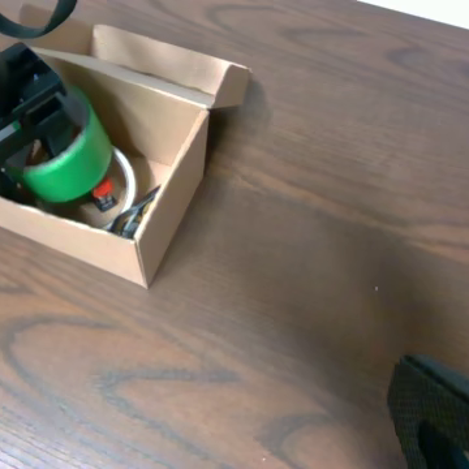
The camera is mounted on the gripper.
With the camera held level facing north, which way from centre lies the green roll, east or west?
west
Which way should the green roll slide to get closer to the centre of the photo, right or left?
right
